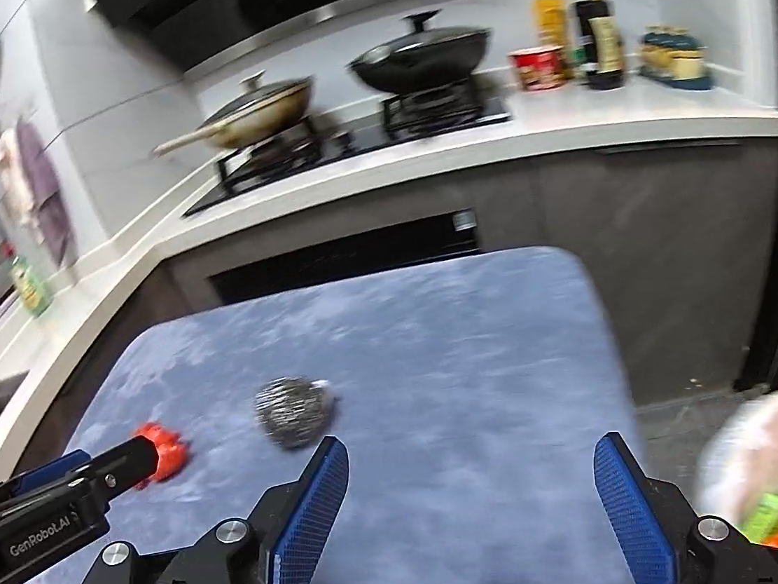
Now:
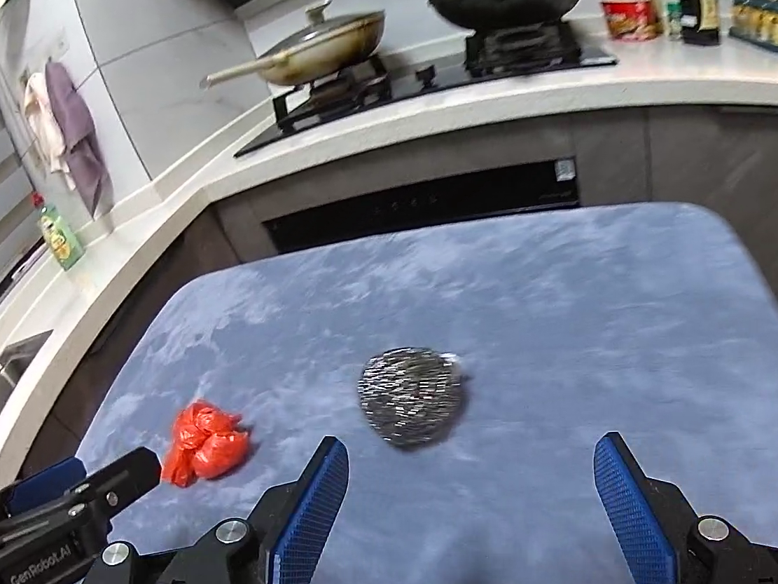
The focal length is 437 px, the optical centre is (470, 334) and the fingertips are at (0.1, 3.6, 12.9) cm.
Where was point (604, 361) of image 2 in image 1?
[438, 382]
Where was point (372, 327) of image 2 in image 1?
[279, 364]
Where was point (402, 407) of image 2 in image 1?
[281, 417]
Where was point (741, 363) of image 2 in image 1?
[554, 378]
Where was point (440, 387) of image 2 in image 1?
[310, 404]
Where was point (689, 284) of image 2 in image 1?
[525, 316]
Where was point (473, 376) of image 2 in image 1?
[342, 398]
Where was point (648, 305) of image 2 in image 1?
[484, 336]
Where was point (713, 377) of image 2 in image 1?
[524, 390]
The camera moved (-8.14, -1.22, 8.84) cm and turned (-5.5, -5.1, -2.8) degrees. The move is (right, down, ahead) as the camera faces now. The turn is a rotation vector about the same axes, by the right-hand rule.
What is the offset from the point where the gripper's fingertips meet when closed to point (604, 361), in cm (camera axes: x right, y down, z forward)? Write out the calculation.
Match in image 1: (438, 382)
Lens distortion: small
Corrected for the turn = (438, 382) rotated by (5.5, 5.1, 2.8) degrees = (476, 339)
Parallax in x = 476 - 604 = -128 px
Pixels from centre = 476 - 470 = 6 px
Depth = (focal length * move right - pixels from centre * move ahead) / parallax = (437 * (-8.14) - 6 * 8.84) / (-128) = (-3557.18 - 53.04) / (-128) = -3610.22 / (-128) = 28.2 cm
Right of the camera ~ 8.9 cm
Down from the camera ~ 1.8 cm
Offset = (right, down, depth) - fingertips = (8.9, 1.8, 28.2) - (0.1, 3.6, 12.9) = (8.8, -1.8, 15.3) cm
Between the fingers? no
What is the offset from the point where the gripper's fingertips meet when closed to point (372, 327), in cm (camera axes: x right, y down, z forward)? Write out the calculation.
Match in image 1: (279, 364)
Lens distortion: too large to triangulate
Depth by eye ~ 34.9 cm
Right of the camera ~ -8.0 cm
Down from the camera ~ -0.6 cm
Offset = (right, down, depth) - fingertips = (-8.0, -0.6, 34.9) - (0.1, 3.6, 12.9) = (-8.1, -4.2, 22.0) cm
Between the fingers? no
